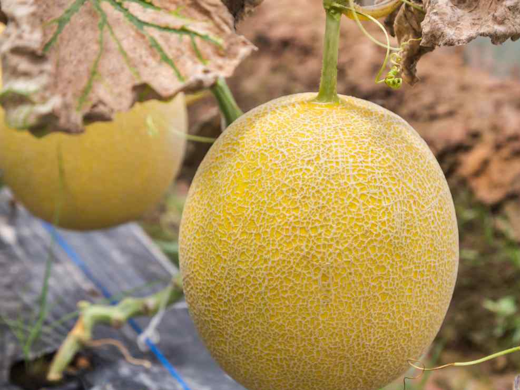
The camera's distance to the melon stem @ [225, 101] is greater than its distance to the spot at pixel [230, 277] by 0.095 m.
Relative to the camera, the spot at pixel [222, 69] sits at a depth of 0.542 m.
The distance from the camera to the yellow melon @ [319, 250] is 0.530 m.
The spot at pixel [313, 159] has a depth from the camera of 0.539 m.
